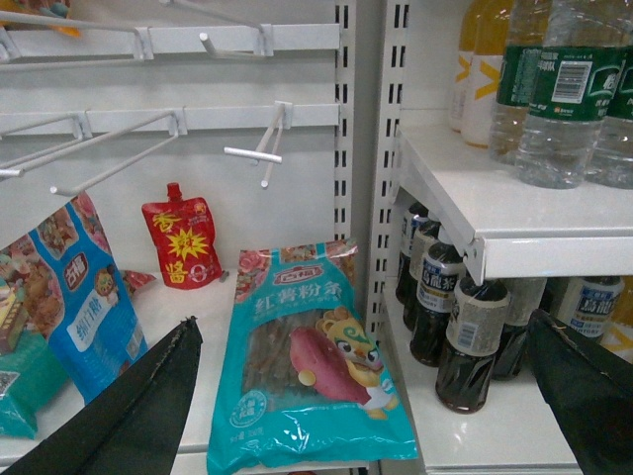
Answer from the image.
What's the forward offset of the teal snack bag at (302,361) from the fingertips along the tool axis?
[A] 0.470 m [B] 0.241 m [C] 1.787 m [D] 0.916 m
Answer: [B]
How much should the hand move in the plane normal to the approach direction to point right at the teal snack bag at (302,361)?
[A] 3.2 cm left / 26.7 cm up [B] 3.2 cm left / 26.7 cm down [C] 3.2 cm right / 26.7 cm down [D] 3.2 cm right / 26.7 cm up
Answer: [B]
